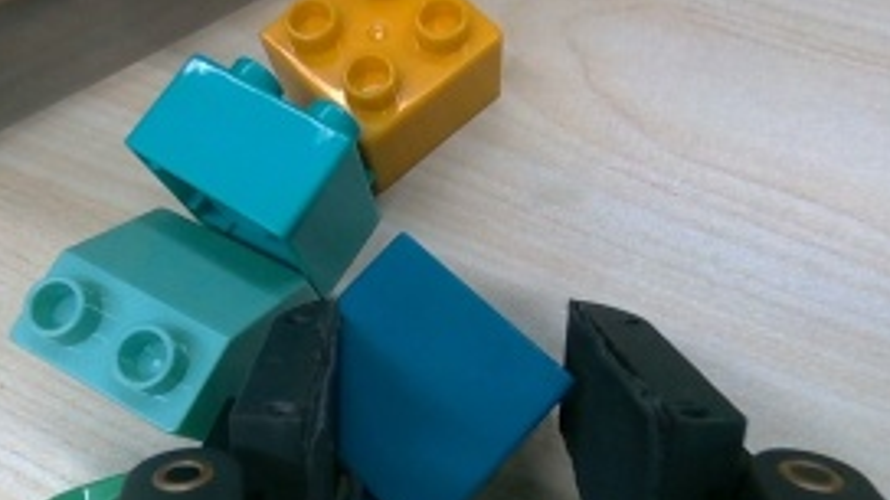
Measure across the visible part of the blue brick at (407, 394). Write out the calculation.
Physical size ≈ 2.7 cm
Opposite edges: (346, 463), (488, 305)
Size in pixels = √((488 − 346)² + (463 − 305)²) = 212 px
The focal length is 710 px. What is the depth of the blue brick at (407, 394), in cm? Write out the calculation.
Distance = focal length × physical size ÷ size in pixels = 710 × 2.7 ÷ 212 = 9.0 cm
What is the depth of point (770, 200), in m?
0.13
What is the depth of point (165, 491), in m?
0.07
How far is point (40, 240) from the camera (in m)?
0.14
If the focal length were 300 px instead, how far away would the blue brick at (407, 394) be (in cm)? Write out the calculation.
Distance = focal length × physical size ÷ size in pixels = 300 × 2.7 ÷ 212 = 3.8 cm
